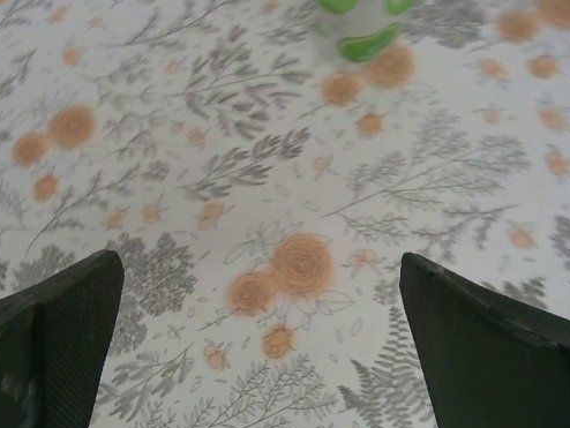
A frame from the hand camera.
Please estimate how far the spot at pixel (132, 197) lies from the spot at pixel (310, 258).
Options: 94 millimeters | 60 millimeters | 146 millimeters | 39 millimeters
146 millimeters
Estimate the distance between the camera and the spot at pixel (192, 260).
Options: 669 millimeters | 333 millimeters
333 millimeters
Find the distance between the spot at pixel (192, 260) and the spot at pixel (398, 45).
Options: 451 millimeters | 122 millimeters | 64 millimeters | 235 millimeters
235 millimeters
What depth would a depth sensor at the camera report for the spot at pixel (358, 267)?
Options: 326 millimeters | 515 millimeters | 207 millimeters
326 millimeters
